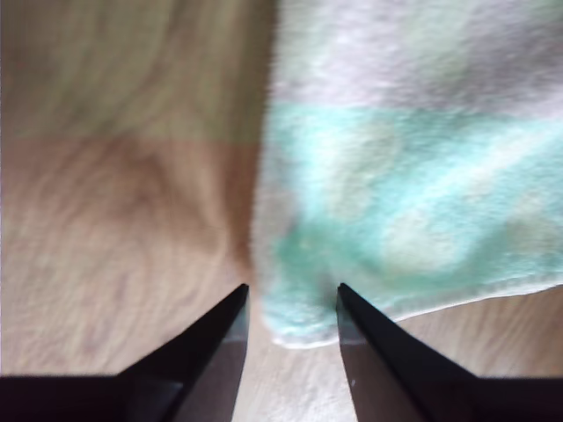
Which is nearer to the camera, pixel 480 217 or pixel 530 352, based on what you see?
pixel 480 217

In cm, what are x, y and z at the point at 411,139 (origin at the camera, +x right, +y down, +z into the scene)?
(4.4, -2.6, 14.2)

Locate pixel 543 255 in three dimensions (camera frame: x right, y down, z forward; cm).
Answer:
(11.3, 1.9, 17.7)

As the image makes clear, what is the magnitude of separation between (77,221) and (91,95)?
0.038m

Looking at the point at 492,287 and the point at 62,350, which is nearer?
the point at 62,350

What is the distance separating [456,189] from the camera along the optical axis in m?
0.155

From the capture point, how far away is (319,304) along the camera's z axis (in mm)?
155

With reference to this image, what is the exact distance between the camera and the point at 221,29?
0.379 feet

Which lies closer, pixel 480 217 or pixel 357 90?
pixel 357 90

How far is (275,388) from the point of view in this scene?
0.174 m

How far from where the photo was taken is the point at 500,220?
0.168m

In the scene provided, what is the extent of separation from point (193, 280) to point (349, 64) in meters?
0.090

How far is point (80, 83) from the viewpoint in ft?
0.357

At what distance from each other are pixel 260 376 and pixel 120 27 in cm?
13.8

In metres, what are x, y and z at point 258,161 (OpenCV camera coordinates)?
(-0.010, -0.017, 0.133)

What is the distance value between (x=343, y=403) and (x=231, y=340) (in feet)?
0.382

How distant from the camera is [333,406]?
0.191 metres

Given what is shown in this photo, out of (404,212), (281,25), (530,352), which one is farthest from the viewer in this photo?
(530,352)

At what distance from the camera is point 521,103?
14.6 cm

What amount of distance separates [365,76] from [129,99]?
0.073 m

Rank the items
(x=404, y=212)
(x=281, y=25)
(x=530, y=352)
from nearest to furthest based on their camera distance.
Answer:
1. (x=281, y=25)
2. (x=404, y=212)
3. (x=530, y=352)

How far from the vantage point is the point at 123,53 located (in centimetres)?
11.0

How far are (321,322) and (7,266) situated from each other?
10.8 cm
